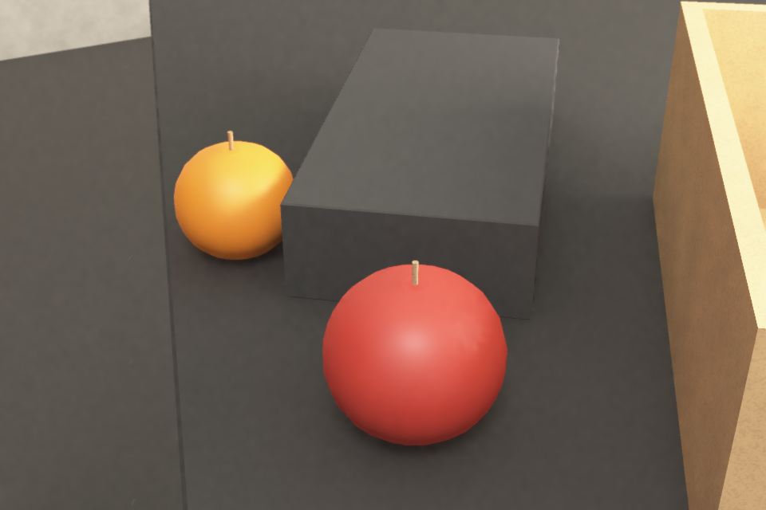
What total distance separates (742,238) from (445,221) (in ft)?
0.56

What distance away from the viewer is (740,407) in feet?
1.12

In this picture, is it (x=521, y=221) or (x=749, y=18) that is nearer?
(x=521, y=221)

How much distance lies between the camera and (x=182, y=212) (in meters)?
0.56

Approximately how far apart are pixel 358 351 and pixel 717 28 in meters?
0.29

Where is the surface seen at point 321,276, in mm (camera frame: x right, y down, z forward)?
(-31, 11, 542)

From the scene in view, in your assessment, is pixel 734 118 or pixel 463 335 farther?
pixel 734 118

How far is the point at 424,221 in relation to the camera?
20.28 inches

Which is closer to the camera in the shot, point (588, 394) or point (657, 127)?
point (588, 394)

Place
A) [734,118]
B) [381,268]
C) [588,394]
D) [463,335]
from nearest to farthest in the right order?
1. [463,335]
2. [588,394]
3. [381,268]
4. [734,118]

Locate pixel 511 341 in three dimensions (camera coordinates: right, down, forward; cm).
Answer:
(6.2, 4.2, 52.0)

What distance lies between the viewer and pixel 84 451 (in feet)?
5.41

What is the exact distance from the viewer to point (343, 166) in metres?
0.56

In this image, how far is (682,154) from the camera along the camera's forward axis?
0.52m

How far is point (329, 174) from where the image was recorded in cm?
54.9

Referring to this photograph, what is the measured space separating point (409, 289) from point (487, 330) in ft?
0.12

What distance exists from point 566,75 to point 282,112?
0.21 m

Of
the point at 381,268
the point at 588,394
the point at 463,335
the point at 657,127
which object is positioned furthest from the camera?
the point at 657,127

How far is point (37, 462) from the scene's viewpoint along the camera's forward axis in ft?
5.34

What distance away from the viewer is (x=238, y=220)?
549 mm

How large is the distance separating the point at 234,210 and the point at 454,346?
17.4 centimetres

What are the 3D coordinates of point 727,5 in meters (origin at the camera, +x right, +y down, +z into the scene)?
(0.183, -0.133, 0.571)

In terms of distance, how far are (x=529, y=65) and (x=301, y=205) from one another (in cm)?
21.8
